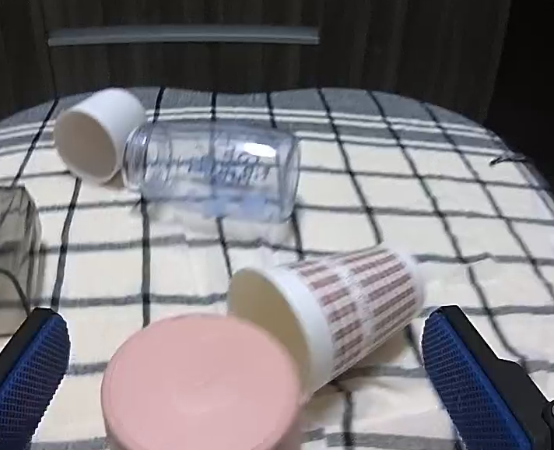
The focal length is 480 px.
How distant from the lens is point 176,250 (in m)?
0.34

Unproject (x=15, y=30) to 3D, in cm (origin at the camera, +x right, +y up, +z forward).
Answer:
(-58.4, 42.8, 89.9)

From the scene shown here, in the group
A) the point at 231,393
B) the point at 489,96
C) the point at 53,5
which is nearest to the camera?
the point at 231,393

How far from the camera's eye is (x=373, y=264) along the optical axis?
251 mm

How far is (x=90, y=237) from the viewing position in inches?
13.30

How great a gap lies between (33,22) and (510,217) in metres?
0.99

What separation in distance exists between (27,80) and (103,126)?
806mm

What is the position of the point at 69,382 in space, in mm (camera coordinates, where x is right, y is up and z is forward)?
(-114, -90, 241)

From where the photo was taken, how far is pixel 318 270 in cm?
23.4

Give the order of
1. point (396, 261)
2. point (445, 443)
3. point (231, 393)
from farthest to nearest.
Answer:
point (396, 261) → point (445, 443) → point (231, 393)

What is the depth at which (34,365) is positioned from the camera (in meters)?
0.09

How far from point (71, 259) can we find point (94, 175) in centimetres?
9.8

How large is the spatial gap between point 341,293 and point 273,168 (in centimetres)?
12.1

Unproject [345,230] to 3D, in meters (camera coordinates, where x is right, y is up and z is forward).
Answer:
(0.052, -0.004, 0.362)

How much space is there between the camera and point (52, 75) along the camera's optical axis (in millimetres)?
973

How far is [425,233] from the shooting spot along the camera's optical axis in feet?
1.18

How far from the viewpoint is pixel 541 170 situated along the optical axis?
0.81m

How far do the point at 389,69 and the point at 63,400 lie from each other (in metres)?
0.94

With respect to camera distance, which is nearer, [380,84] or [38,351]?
[38,351]

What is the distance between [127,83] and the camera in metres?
1.00

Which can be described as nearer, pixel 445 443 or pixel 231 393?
pixel 231 393

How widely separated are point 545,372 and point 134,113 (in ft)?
1.21

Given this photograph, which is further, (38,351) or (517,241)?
(517,241)
